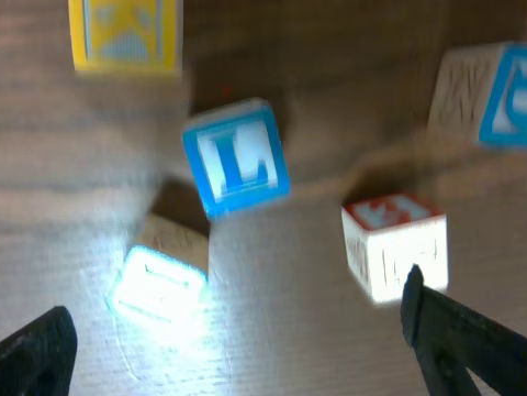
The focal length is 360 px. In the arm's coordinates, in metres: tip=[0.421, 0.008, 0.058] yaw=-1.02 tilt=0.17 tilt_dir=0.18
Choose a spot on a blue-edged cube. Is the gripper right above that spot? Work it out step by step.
Blue-edged cube: at (160, 285)
Spot straight below the gripper: (220, 236)
Offset right in the image ≈ -0.023 m
Offset up in the image ≈ -0.006 m
Image right, in the arm's axes = (cos(yaw), sin(yaw)) = (cos(-1.02), sin(-1.02)) = (0.523, -0.852)
Image up, in the arm's axes = (-sin(yaw), cos(yaw)) = (0.852, 0.523)
Move = offset right × image right + offset up × image up = -0.023 × (0.523, -0.852) + (-0.006) × (0.852, 0.523) = (-0.017, 0.016) m
Target = tip + move = (0.421, 0.008) + (-0.017, 0.016) = (0.404, 0.024) m
Distance to move = √((-0.017)² + 0.016²) = 0.023 m
Lined up (within 0.02 m)? 0.023 ≥ 0.02, so no
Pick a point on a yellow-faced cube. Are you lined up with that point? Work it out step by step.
Yellow-faced cube: at (126, 31)
Spot straight below the gripper: (220, 236)
Offset right in the image ≈ -0.027 m
Offset up in the image ≈ 0.078 m
Image right, in the arm's axes = (cos(yaw), sin(yaw)) = (cos(-1.02), sin(-1.02)) = (0.523, -0.852)
Image up, in the arm's axes = (-sin(yaw), cos(yaw)) = (0.852, 0.523)
Move = offset right × image right + offset up × image up = -0.027 × (0.523, -0.852) + 0.078 × (0.852, 0.523) = (0.052, 0.064) m
Target = tip + move = (0.421, 0.008) + (0.052, 0.064) = (0.473, 0.072) m
Distance to move = √(0.052² + 0.064²) = 0.082 m
Lined up (within 0.02 m)? 0.082 ≥ 0.02, so no
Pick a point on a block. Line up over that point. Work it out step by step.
Block: at (231, 135)
Spot straight below the gripper: (220, 236)
Offset right in the image ≈ 0.003 m
Offset up in the image ≈ 0.047 m
Image right, in the arm's axes = (cos(yaw), sin(yaw)) = (cos(-1.02), sin(-1.02)) = (0.523, -0.852)
Image up, in the arm's axes = (-sin(yaw), cos(yaw)) = (0.852, 0.523)
Move = offset right × image right + offset up × image up = 0.003 × (0.523, -0.852) + 0.047 × (0.852, 0.523) = (0.042, 0.022) m
Target = tip + move = (0.421, 0.008) + (0.042, 0.022) = (0.463, 0.030) m
Distance to move = √(0.042² + 0.022²) = 0.047 m
Lined up already (within 0.02 m)? 0.047 ≥ 0.02, so no
